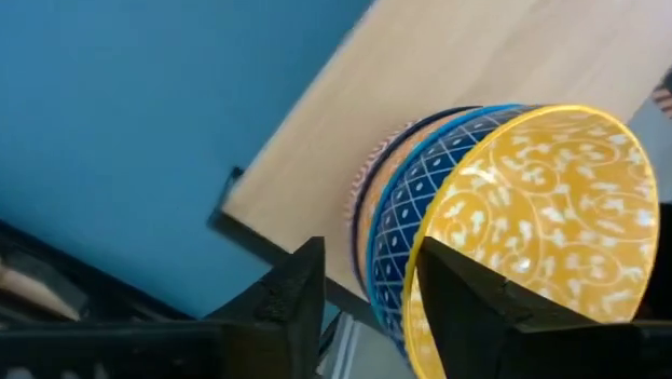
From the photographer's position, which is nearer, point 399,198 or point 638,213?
point 399,198

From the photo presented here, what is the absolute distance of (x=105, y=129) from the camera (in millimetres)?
302

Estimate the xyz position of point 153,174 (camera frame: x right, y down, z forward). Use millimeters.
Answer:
(-166, -14, 319)

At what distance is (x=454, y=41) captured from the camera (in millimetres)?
213

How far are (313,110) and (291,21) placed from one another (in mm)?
168

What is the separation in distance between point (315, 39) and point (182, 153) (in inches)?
6.43

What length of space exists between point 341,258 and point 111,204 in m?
0.233

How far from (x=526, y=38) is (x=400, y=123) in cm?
10.0

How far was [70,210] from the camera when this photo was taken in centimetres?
30.8

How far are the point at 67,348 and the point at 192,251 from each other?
0.330 metres

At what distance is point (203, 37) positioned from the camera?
1.005 ft

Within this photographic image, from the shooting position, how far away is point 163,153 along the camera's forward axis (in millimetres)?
317

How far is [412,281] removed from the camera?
103mm

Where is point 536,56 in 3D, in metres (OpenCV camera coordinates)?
(0.131, -0.086, 0.225)

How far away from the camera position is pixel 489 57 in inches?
8.62

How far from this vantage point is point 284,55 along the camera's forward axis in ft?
1.070

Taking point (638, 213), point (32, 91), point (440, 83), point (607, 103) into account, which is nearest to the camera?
point (638, 213)

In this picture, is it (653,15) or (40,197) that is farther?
(40,197)

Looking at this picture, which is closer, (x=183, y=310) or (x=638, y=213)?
(x=638, y=213)

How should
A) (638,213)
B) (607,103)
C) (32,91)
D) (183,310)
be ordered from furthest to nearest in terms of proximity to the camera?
(183,310) > (32,91) > (607,103) > (638,213)

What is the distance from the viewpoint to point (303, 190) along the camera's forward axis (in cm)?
20.3

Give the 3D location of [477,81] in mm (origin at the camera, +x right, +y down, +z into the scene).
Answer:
(90, -68, 220)

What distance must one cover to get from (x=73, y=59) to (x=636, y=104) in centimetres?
43.9
